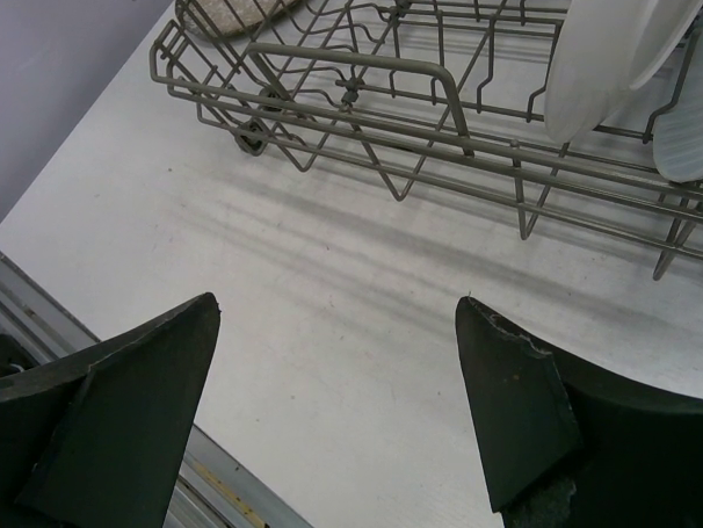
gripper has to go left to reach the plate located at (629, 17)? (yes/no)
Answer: No
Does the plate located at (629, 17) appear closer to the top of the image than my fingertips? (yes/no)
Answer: Yes
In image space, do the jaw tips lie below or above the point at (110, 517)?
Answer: Above
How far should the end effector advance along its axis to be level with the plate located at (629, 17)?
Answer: 6.2 inches
